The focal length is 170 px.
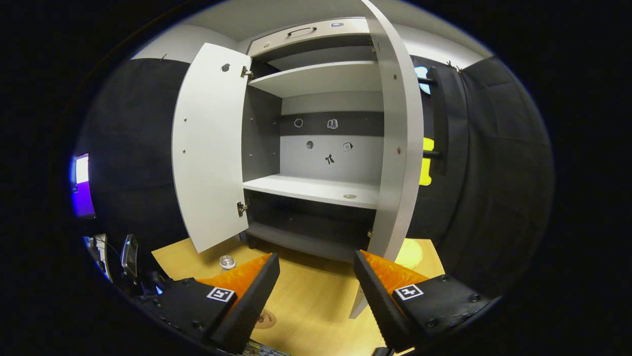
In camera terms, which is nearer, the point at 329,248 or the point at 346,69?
the point at 346,69

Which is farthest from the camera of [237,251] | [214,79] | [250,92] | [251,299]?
[237,251]

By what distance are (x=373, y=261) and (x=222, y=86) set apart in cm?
61.2

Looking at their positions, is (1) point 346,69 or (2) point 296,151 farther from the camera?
(2) point 296,151

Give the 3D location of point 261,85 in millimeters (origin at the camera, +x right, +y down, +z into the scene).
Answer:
(-208, -413, 513)

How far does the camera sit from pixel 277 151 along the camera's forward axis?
2.349 ft

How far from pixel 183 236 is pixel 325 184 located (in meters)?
0.900

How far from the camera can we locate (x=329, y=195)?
0.445 m

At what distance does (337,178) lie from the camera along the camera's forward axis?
648 millimetres

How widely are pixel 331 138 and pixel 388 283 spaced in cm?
61.0

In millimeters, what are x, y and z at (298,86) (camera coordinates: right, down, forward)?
(-68, -413, 551)

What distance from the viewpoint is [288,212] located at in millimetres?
764

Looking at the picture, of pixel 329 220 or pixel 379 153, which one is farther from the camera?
pixel 329 220

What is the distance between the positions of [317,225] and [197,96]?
0.695 m

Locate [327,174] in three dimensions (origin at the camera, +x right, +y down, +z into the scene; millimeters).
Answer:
(49, -16, 661)

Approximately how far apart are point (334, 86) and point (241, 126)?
386mm

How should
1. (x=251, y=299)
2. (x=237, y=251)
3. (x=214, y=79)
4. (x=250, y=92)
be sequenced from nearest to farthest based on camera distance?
(x=251, y=299) < (x=214, y=79) < (x=250, y=92) < (x=237, y=251)

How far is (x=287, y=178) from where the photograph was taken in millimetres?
656

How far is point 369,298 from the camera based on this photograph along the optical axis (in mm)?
81

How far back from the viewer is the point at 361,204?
1.302 feet

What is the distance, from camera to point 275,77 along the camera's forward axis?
0.461m

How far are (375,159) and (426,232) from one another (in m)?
0.798

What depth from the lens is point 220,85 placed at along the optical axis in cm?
37.7
